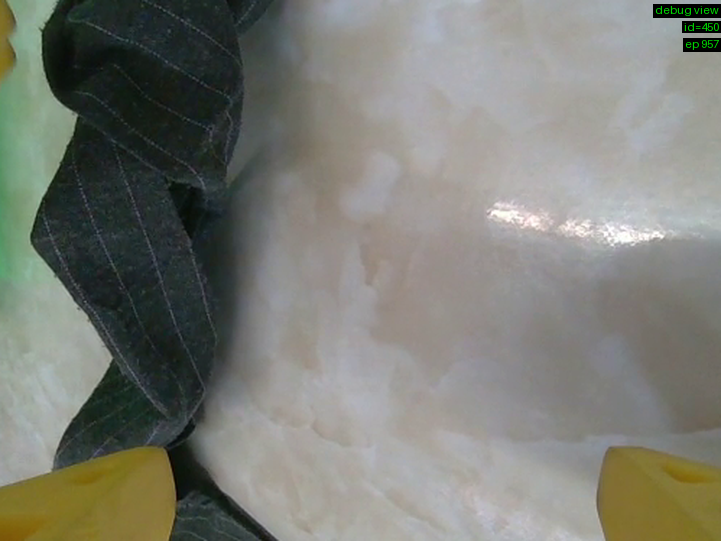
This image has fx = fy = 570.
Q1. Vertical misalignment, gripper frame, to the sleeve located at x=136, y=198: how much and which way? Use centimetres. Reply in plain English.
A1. You need 1.7 cm up.

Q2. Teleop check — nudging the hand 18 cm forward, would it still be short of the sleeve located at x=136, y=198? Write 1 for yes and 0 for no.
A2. 0

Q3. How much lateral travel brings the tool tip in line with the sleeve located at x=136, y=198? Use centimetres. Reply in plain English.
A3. It comes to 7.2 cm to the left.

